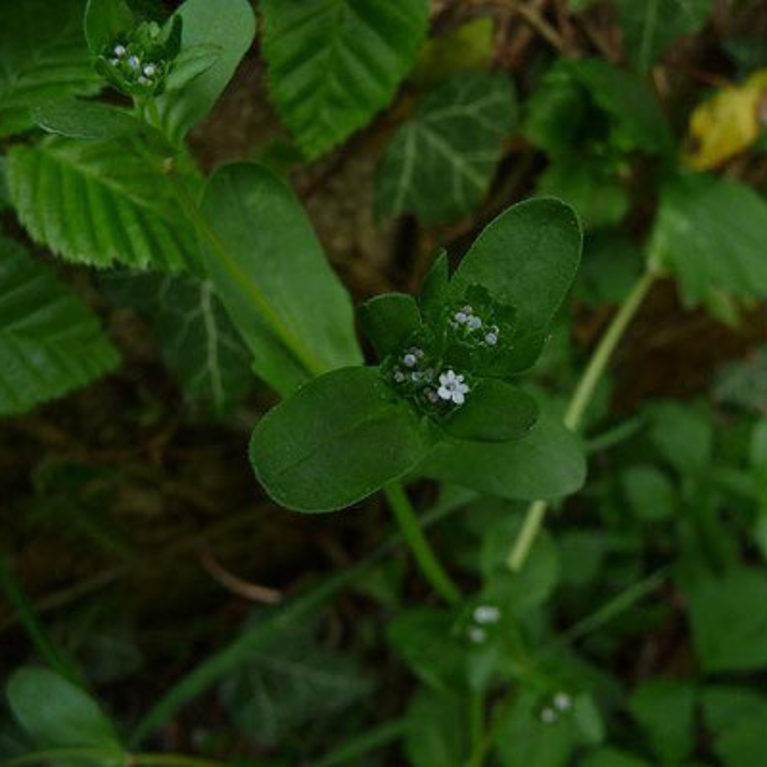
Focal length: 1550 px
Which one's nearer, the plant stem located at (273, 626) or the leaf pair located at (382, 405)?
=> The leaf pair
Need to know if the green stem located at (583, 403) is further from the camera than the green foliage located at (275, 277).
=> Yep
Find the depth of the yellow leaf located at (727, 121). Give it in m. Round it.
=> 0.24 meters
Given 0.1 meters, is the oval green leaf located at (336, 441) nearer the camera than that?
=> Nope
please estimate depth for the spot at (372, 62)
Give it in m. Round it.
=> 0.19 meters
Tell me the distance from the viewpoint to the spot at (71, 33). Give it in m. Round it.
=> 0.18 meters
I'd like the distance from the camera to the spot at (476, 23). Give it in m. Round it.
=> 0.21 meters
